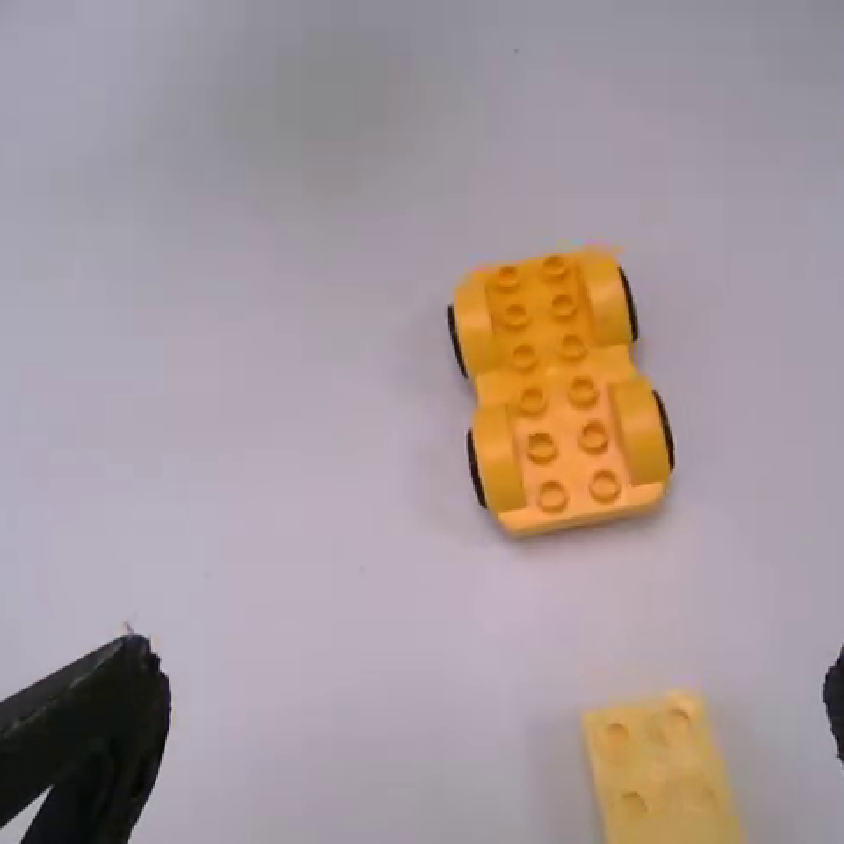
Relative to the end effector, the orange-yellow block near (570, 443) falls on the right.
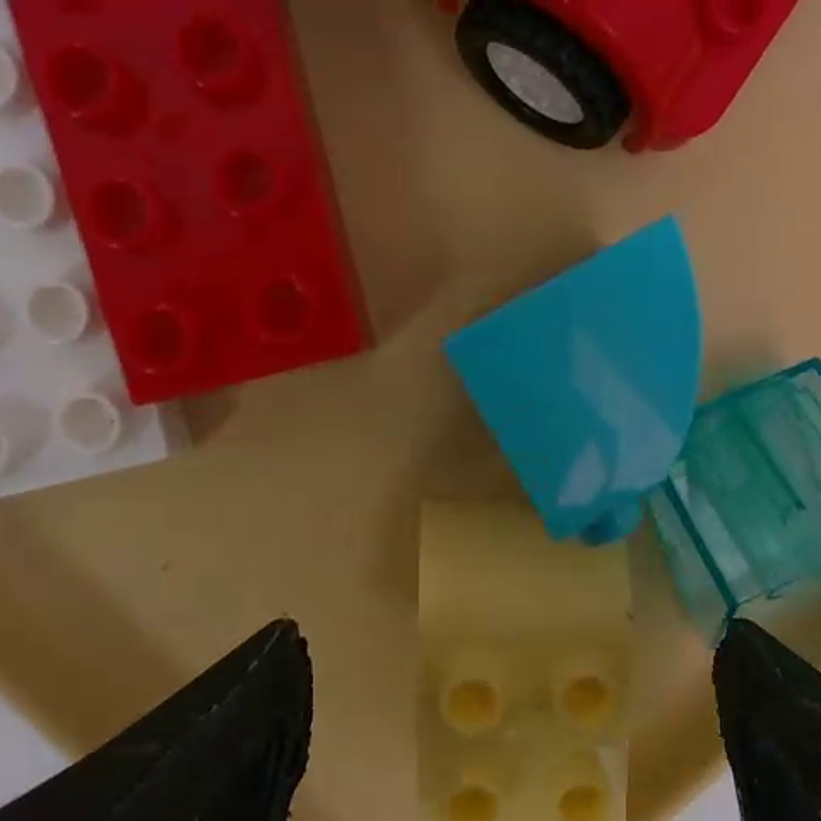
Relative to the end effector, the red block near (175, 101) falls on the left.
